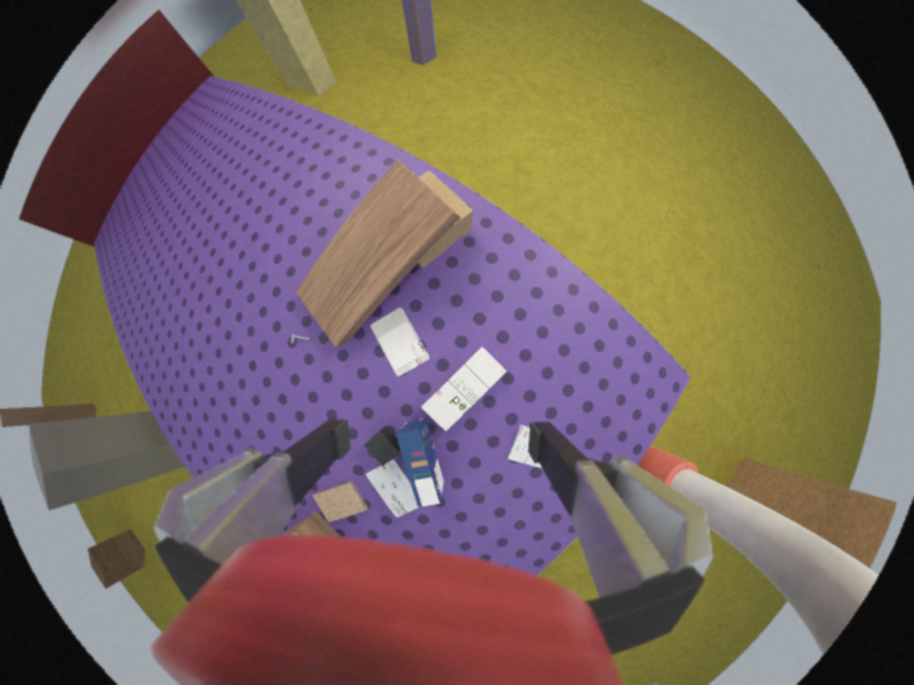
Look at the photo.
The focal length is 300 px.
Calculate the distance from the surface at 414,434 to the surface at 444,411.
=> 6.6 centimeters
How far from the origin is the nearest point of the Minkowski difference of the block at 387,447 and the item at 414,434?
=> 1.4 centimeters
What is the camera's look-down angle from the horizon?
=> 86 deg
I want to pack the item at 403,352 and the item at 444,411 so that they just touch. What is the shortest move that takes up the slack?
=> 4.1 centimeters
